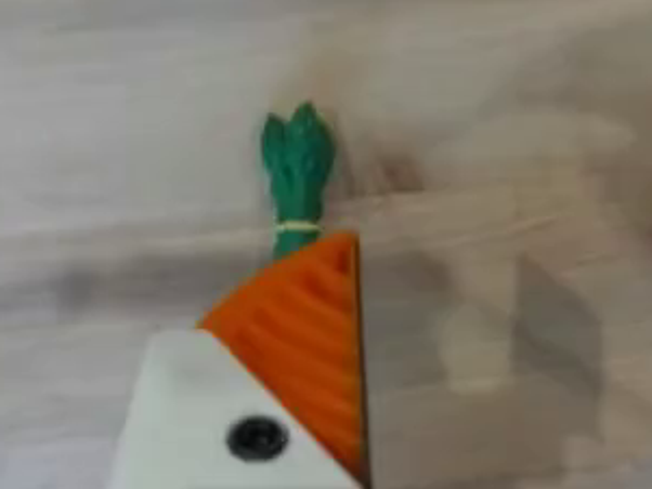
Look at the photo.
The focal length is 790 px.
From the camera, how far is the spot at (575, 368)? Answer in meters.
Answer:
0.371 m
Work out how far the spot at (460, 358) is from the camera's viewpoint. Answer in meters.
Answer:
0.366 m
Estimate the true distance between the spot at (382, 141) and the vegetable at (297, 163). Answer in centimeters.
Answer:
4.8 cm
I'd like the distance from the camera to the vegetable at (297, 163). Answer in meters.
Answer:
0.363 m
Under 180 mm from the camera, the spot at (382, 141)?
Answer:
Nope
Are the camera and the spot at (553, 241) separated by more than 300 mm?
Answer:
Yep
